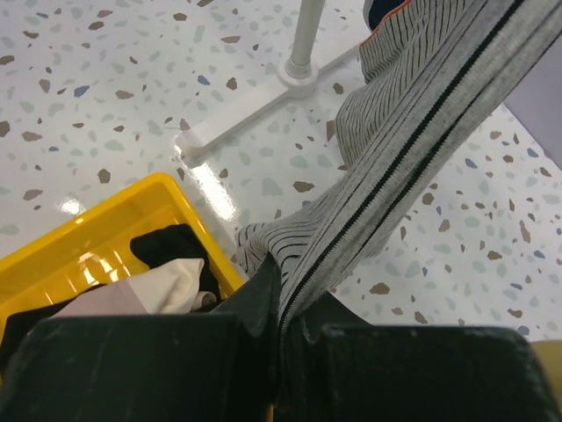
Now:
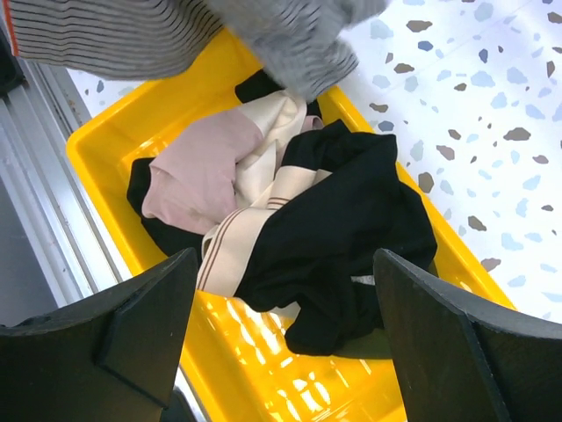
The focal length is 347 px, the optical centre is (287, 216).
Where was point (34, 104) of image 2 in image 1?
out of view
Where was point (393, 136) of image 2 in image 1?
hidden
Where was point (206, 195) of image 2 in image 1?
hidden
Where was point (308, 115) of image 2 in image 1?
[200, 291]
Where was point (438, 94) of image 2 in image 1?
hidden
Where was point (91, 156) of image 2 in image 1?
out of view
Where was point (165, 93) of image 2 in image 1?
[53, 249]
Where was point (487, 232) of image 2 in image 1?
hidden
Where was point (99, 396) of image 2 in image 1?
on the gripper
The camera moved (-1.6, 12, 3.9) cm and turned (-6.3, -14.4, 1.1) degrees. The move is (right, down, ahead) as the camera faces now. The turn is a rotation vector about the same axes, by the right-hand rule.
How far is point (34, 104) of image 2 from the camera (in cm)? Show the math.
Same point in image 1: out of view, so can't triangulate
Estimated depth: about 41.6 cm
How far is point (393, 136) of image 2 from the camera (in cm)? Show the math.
Same point in image 1: hidden, so can't triangulate
Estimated depth: about 26.1 cm
